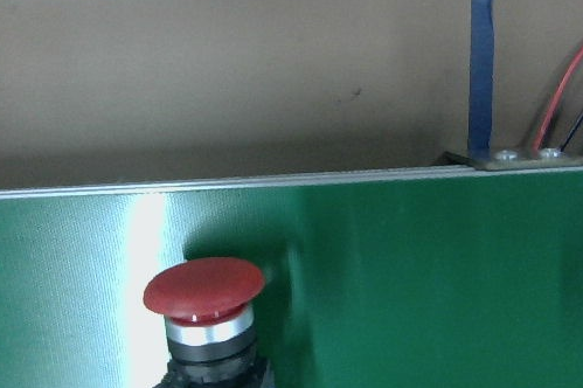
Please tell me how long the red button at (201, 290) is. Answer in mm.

37 millimetres.

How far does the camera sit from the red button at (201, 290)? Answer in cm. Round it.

17 centimetres.

